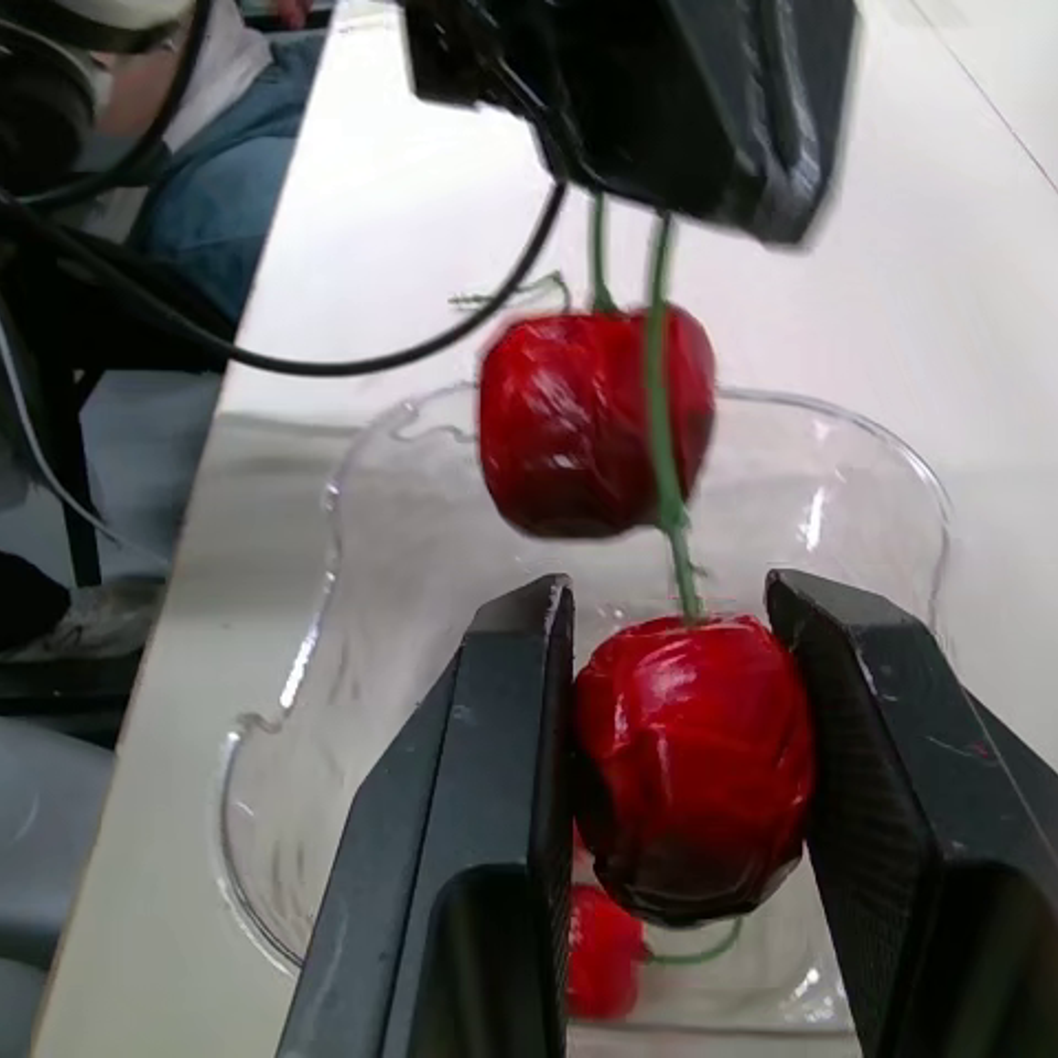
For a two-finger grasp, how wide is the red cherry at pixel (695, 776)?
Close to 2.0 cm.
